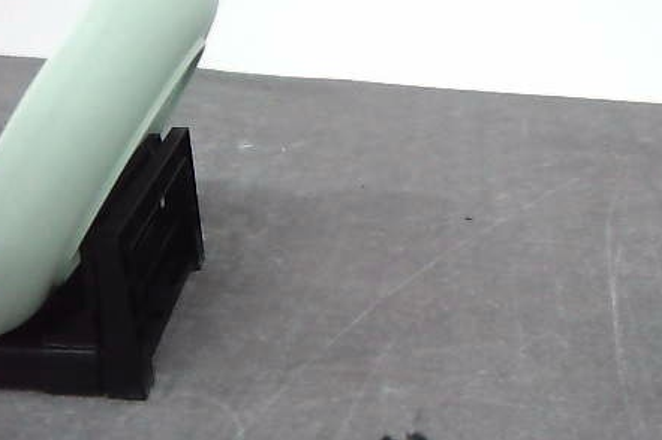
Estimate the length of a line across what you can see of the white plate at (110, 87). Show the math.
Physical size ≈ 3.8 cm
Edges: (18, 106), (121, 170)
Apparent size = sqrt((121 - 18)^2 + (170 - 106)^2) = 121 px
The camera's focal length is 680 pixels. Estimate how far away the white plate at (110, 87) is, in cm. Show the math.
Depth = focal length * physical size / apparent size = 680 * 3.8 / 121 = 21.4 cm
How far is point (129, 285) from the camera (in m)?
0.268
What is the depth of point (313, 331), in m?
0.338
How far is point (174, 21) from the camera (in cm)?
22.9
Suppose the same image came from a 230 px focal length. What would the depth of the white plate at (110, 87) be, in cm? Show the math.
Depth = focal length * physical size / apparent size = 230 * 3.8 / 121 = 7.2 cm
